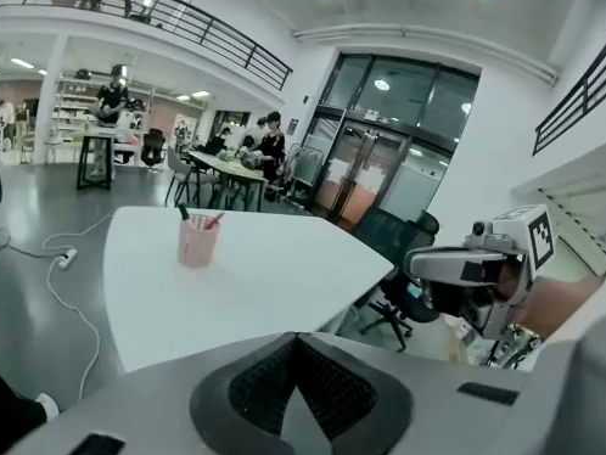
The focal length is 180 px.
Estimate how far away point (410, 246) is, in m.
1.43
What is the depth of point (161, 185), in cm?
272.6
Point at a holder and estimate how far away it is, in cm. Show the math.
Location: (198, 242)
Edges: (179, 236), (215, 245)
Size in the image = sqrt((215 - 179)**2 + (245 - 236)**2) = 37 px
True size ~ 8.0 cm
Depth = focal length * true size / size in the image = 180 * 8.0 / 37 = 38.9 cm
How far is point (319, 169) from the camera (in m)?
4.29
